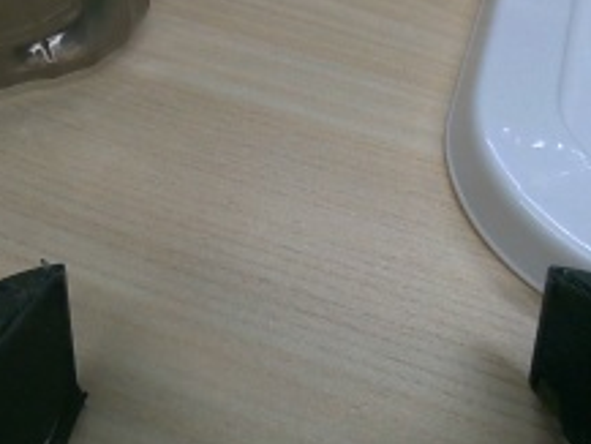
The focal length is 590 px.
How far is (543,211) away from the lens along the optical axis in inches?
4.35

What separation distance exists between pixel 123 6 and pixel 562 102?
104mm

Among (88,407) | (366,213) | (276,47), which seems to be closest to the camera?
(88,407)

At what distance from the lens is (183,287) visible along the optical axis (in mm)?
111

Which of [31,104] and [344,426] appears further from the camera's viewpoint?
[31,104]

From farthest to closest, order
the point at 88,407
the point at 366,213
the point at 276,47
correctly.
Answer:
the point at 276,47
the point at 366,213
the point at 88,407

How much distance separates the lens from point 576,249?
0.351ft

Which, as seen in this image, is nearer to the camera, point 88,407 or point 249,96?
point 88,407

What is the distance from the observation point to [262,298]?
0.111 metres

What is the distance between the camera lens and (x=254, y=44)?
147 millimetres

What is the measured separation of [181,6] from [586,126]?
0.324ft

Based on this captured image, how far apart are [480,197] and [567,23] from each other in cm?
5.1

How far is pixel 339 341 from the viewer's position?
10.7cm

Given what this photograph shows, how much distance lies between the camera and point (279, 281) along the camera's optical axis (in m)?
0.113

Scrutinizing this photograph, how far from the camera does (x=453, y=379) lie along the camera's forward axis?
105 millimetres

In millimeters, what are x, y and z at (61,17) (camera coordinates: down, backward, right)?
(-50, -144, -57)

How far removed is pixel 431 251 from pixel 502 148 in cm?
2.4

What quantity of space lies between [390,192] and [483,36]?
0.045 metres

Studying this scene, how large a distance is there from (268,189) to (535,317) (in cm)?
5.7

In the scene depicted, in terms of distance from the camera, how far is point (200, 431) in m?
0.097

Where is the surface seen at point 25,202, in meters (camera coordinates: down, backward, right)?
(-0.004, -0.119, -0.056)

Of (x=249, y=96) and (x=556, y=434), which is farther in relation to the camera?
(x=249, y=96)

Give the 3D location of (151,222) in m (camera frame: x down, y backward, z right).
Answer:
(0.000, -0.118, -0.029)
